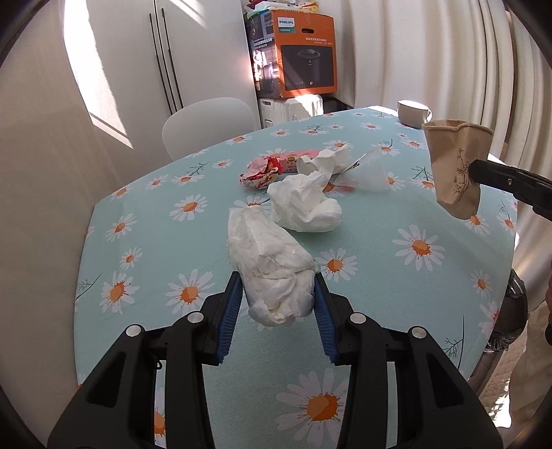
Checking: how far is the point at [175, 155] from my camera right now?
(A) 73.9 cm (B) 35.3 cm (C) 107.1 cm (D) 51.1 cm
Answer: A
Checking: how far is the red snack wrapper near [263, 171] from my camera right now?
(A) 27.6 cm (B) 39.5 cm (C) 19.2 cm (D) 56.6 cm
Answer: A
Checking: how far is the loose crumpled tissue near [303, 203] from my camera right now?
(A) 20.0 cm (B) 37.2 cm
Answer: A
Checking: how far is the daisy tablecloth near [396, 311] from my camera right now?
(A) 15.0 cm (B) 30.7 cm
Answer: A
